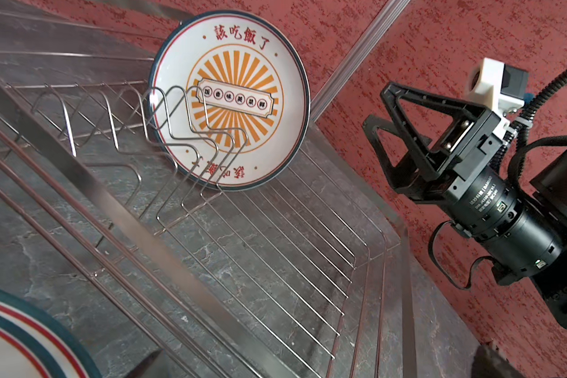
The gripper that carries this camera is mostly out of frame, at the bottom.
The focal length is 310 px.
The approach depth from the fingertips to the dish rack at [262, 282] is about 0.199 m.
Horizontally, the plate at [232, 129] is offset from the gripper to the left.
In the left-right direction, the dish rack is displaced from the claw by 0.061 m left.
